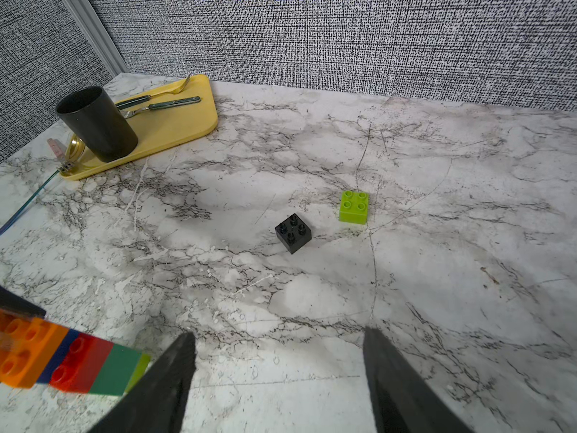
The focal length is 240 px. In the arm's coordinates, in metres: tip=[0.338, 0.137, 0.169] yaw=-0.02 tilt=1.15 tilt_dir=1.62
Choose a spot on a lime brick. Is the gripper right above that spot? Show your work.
Lime brick: pixel (354, 200)
Going straight down, the gripper lands at: (306, 390)
Gap right in the picture ≈ 0.072 m
Gap up in the picture ≈ 0.176 m
Picture right, in the arm's axes = (cos(yaw), sin(yaw)) = (cos(-0.02), sin(-0.02)) = (1.000, -0.020)
Picture up, in the arm's axes = (-sin(yaw), cos(yaw)) = (0.020, 1.000)
Move = gap right * picture right + gap up * picture up = 0.072 * (1.000, -0.020) + 0.176 * (0.020, 1.000) = (0.076, 0.175) m
Goal = tip + move = (0.338, 0.137) + (0.076, 0.175) = (0.414, 0.312) m
Distance to move = sqrt(0.076^2 + 0.175^2) = 0.191 m
Lined up (within 0.02 m)? 0.191 >= 0.02, so no
